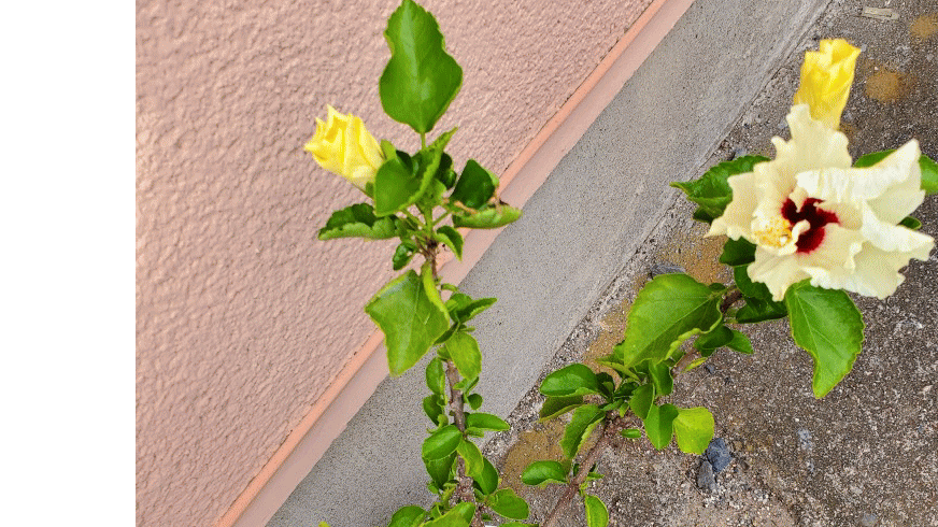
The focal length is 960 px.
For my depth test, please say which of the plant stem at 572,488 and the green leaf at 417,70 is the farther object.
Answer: The plant stem
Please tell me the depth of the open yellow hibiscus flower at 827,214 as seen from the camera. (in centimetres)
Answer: Approximately 57.2 cm
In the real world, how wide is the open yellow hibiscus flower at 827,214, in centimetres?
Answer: Approximately 11.9 cm
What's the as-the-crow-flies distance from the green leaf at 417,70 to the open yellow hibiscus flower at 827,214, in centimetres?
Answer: Approximately 26.6 cm
